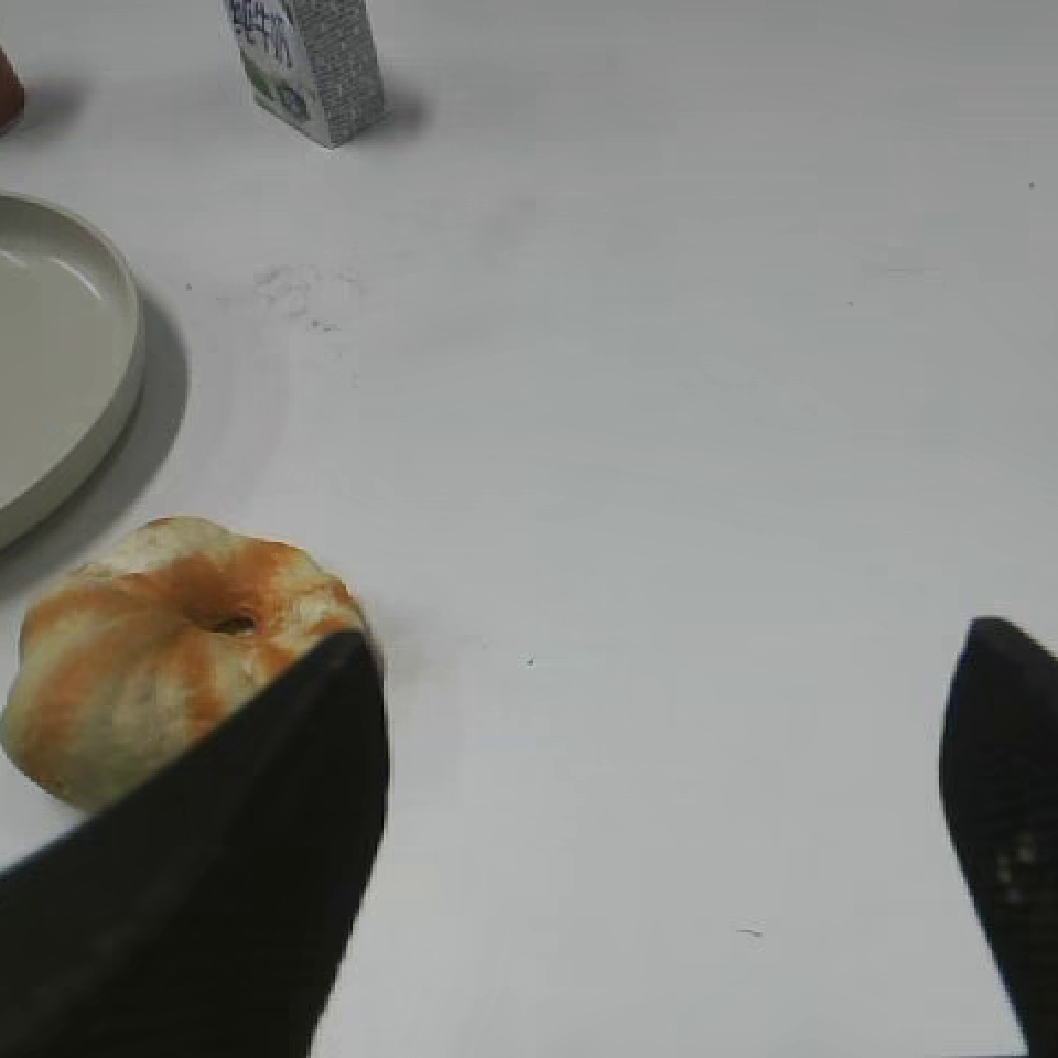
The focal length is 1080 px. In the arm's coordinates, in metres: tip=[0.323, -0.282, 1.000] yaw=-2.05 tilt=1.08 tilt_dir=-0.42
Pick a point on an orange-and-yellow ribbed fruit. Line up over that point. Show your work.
Orange-and-yellow ribbed fruit: pixel (170, 653)
Where the gripper would land: below the picture
Gap right in the picture: about -0.169 m
Gap up in the picture: about 0.113 m
Picture right, in the arm's axes = (cos(yaw), sin(yaw)) = (cos(-2.05), sin(-2.05)) = (-0.461, -0.887)
Picture up, in the arm's axes = (-sin(yaw), cos(yaw)) = (0.887, -0.461)
Move = gap right * picture right + gap up * picture up = -0.169 * (-0.461, -0.887) + 0.113 * (0.887, -0.461) = (0.178, 0.098) m
New position = tip + move = (0.323, -0.282) + (0.178, 0.098) = (0.501, -0.184) m
Length of the move = sqrt(0.178^2 + 0.098^2) = 0.203 m
Lined up before the move (within 0.02 m)? 0.203 >= 0.02, so no
